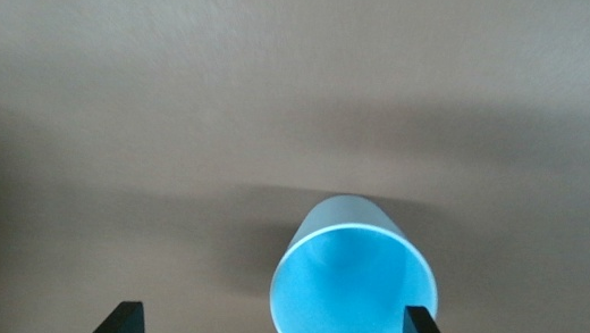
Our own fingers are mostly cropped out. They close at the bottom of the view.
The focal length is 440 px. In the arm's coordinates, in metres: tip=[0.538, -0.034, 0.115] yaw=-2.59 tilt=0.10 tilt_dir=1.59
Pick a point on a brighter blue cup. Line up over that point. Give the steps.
Brighter blue cup: pixel (350, 272)
Where the gripper would land: (286, 270)
Error right in the image: about 0.035 m
Error up in the image: about -0.031 m
Image right, in the arm's axes = (cos(yaw), sin(yaw)) = (cos(-2.59), sin(-2.59)) = (-0.852, -0.524)
Image up, in the arm's axes = (-sin(yaw), cos(yaw)) = (0.524, -0.852)
Move = error right * image right + error up * image up = 0.035 * (-0.852, -0.524) + (-0.031) * (0.524, -0.852) = (-0.046, 0.008) m
Target = tip + move = (0.538, -0.034) + (-0.046, 0.008) = (0.492, -0.026) m
Length of the move = sqrt((-0.046)^2 + 0.008^2) = 0.047 m
Lined up before the move (within 0.02 m)? 0.047 >= 0.02, so no
